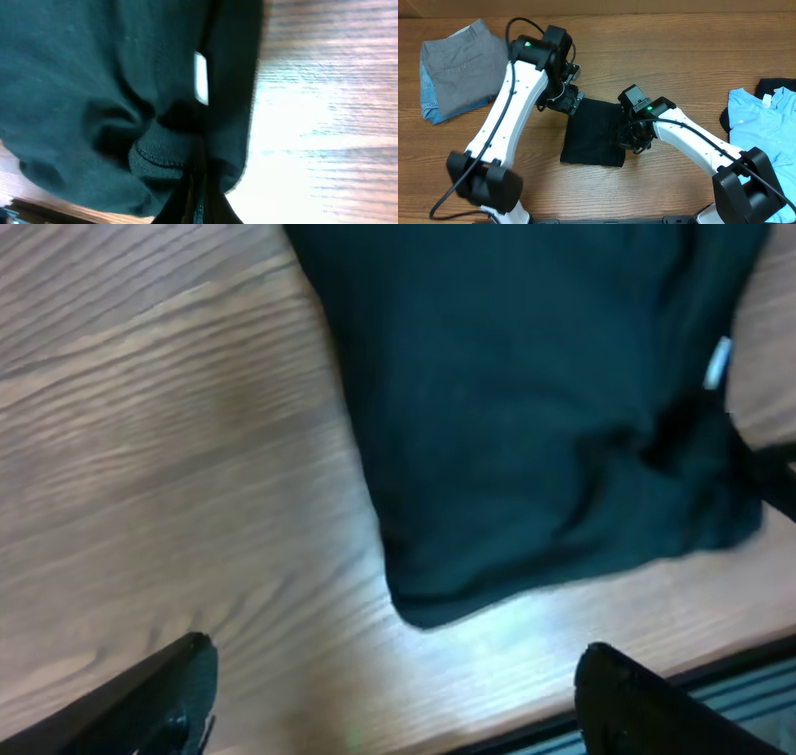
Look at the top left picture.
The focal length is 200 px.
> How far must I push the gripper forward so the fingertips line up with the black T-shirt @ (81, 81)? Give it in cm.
~7.7 centimetres
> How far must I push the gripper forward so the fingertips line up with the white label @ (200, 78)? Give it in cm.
~4.8 centimetres
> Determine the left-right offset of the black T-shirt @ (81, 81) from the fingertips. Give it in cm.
Left: 8.9 centimetres
